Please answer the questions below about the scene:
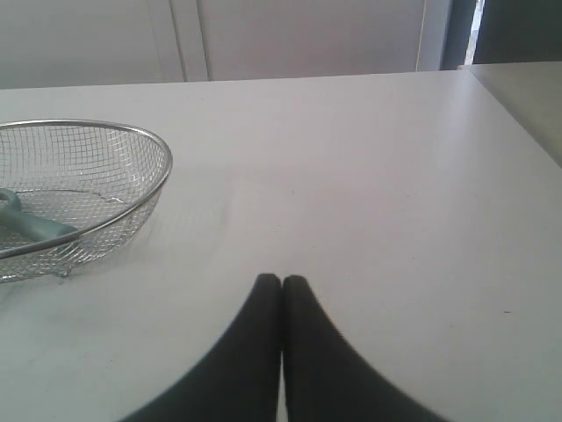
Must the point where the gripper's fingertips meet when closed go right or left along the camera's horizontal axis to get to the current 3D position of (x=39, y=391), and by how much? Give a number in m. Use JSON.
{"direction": "left", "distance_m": 0.150}

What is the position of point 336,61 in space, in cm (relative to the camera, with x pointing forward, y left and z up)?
(110.6, -14.3, 33.5)

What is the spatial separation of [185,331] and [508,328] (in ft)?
0.726

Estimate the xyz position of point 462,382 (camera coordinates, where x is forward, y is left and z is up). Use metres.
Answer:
(0.265, -0.110, -0.115)

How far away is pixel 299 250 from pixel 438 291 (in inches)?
4.46

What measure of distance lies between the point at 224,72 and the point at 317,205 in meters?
0.819

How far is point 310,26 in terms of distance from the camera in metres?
1.058

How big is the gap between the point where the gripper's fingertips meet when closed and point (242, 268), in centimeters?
23.7

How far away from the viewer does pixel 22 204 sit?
443mm

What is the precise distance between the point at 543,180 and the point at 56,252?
0.442m

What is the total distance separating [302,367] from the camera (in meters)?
0.074

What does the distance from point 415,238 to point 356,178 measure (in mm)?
105

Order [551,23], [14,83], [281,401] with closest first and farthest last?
[281,401] → [551,23] → [14,83]

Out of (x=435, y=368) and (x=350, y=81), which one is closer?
(x=435, y=368)

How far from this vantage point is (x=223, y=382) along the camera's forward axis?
69mm

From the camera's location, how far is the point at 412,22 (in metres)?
1.054

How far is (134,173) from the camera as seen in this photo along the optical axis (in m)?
0.442

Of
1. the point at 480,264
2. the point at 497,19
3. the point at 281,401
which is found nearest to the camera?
the point at 281,401

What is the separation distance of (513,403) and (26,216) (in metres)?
0.401

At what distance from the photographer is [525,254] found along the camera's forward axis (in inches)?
13.90

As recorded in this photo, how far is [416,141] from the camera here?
20.15 inches

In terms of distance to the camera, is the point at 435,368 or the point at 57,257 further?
the point at 57,257

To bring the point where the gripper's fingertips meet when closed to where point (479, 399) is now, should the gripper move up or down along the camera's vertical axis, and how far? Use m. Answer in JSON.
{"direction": "down", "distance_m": 0.089}

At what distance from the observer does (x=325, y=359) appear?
0.252 ft

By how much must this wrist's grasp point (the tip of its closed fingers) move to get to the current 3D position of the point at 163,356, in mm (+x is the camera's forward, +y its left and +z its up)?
(169, 77, -77)

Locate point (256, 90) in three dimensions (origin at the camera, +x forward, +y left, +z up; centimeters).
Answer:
(67.1, 3.7, 15.8)

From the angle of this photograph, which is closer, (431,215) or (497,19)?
(431,215)
